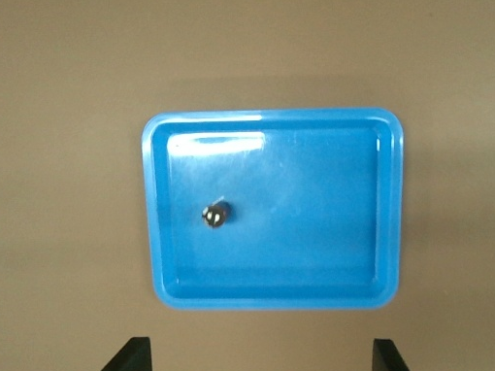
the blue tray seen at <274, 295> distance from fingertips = 363 mm
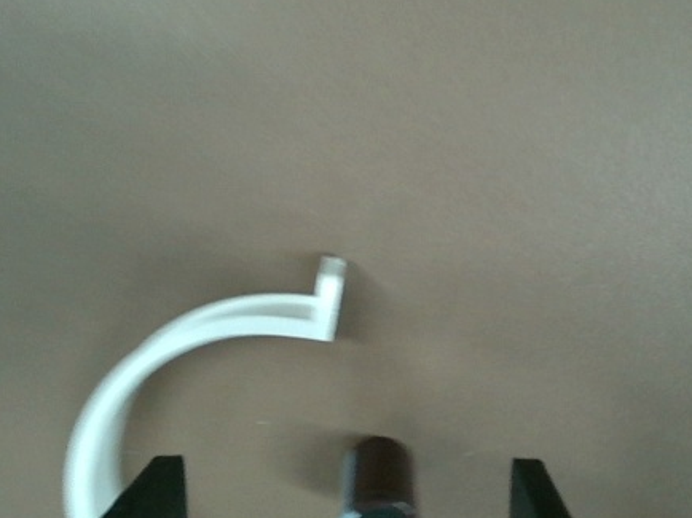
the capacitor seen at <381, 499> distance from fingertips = 55 mm
